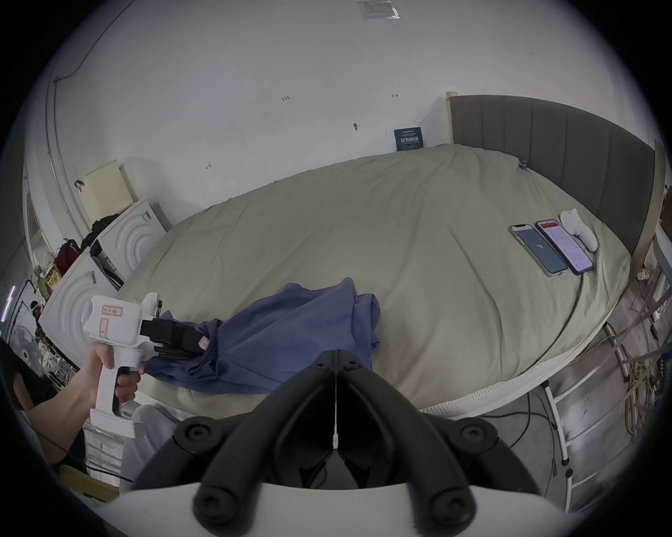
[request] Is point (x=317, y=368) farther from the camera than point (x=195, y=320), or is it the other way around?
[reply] point (x=195, y=320)
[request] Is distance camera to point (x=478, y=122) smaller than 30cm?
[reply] no
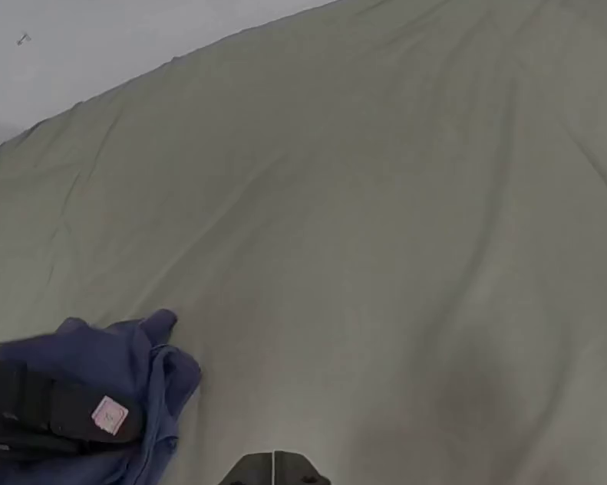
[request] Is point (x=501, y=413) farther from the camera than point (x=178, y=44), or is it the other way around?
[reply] point (x=178, y=44)
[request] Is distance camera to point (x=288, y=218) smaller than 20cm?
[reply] no
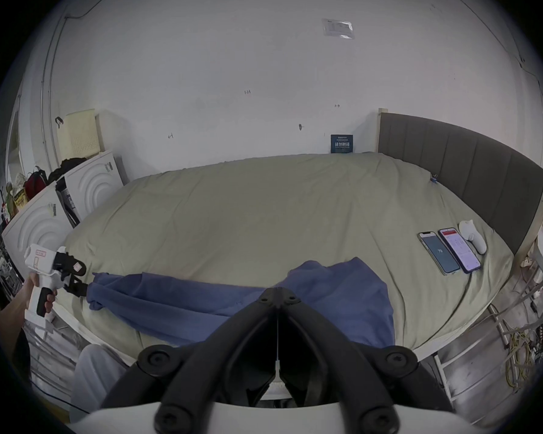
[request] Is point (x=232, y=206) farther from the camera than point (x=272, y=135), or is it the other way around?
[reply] point (x=272, y=135)
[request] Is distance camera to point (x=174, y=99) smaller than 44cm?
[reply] no
